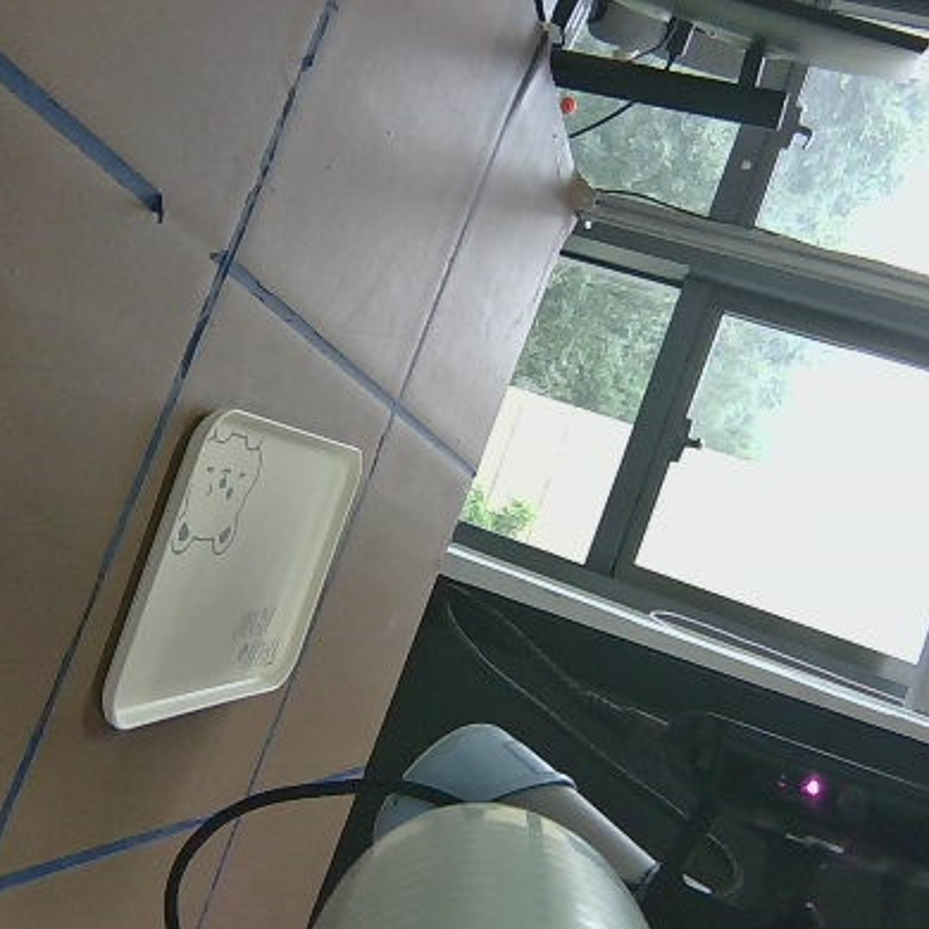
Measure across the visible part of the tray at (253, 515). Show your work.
Actual size ~ 22.4 cm
Edges: (185, 713), (286, 428)
Apparent size = sqrt((286 - 185)**2 + (713 - 428)**2) = 302 px
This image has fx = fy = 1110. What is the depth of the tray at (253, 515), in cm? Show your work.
Depth = focal length * actual size / apparent size = 1110 * 22.4 / 302 = 82.3 cm
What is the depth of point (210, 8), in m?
0.57
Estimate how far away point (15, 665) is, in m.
0.60
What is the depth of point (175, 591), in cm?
74.9
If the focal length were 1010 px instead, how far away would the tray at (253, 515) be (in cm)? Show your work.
Depth = focal length * actual size / apparent size = 1010 * 22.4 / 302 = 74.9 cm
